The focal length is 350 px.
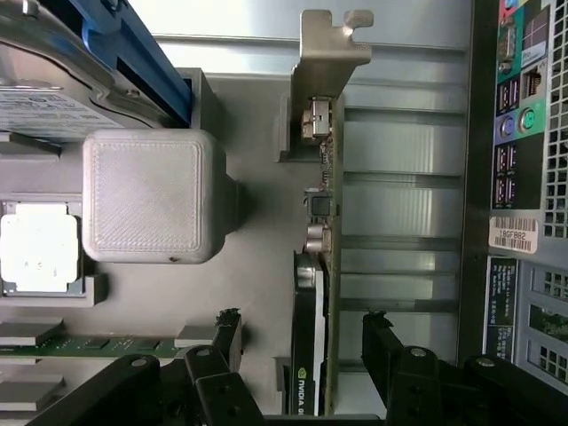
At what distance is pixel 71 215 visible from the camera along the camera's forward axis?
0.639 ft

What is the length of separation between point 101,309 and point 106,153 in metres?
0.173

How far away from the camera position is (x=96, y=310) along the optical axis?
8.30 inches

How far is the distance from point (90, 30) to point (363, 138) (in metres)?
0.166

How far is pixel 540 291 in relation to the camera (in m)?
0.191

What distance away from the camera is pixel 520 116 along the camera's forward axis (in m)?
0.181

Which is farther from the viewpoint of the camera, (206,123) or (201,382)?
(206,123)

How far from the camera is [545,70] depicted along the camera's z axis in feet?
0.540

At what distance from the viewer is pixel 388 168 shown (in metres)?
0.218

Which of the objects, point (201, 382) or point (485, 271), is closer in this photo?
point (201, 382)

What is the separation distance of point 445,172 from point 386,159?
0.124 feet

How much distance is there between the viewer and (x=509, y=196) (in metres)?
0.189

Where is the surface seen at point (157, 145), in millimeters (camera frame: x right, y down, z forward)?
(-26, -15, 71)

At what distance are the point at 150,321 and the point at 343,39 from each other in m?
0.191

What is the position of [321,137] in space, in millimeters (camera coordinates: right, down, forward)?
(15, -32, 138)

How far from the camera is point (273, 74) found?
215 millimetres

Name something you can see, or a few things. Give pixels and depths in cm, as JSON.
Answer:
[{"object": "silver bracket", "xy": [333, 49], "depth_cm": 9.1}, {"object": "gpu", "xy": [312, 267], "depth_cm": 14.3}]

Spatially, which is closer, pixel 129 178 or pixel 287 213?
pixel 129 178
